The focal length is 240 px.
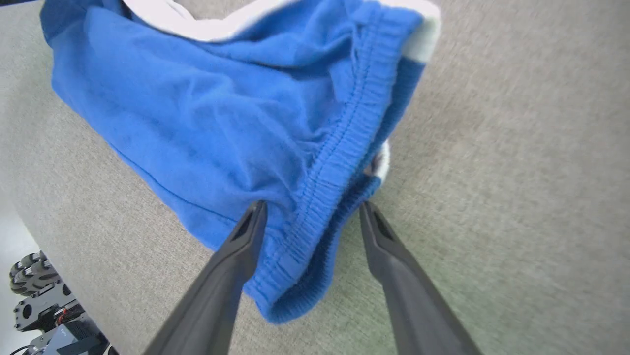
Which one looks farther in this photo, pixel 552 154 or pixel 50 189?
pixel 50 189

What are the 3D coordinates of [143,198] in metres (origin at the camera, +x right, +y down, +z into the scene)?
(-0.118, 0.016, 0.167)

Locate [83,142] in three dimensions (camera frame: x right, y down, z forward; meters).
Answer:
(-0.188, -0.027, 0.192)

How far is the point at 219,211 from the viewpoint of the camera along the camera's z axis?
133 mm

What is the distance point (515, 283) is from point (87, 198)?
28.3cm

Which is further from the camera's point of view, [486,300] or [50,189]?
[50,189]

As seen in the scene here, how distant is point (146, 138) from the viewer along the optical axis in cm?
15.0

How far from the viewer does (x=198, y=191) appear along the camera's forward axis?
0.13 meters

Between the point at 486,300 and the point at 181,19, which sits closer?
the point at 486,300

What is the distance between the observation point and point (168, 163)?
0.465 ft

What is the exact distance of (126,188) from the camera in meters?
0.17

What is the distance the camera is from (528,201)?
4.66 inches

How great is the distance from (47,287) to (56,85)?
0.45 m

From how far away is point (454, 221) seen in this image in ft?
0.41

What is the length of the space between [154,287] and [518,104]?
0.801ft

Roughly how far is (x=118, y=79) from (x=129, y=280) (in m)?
0.14

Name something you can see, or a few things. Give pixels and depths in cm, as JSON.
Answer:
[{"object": "gathered waistband", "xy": [339, 148], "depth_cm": 9.8}]

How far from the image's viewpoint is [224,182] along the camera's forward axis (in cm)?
12.7
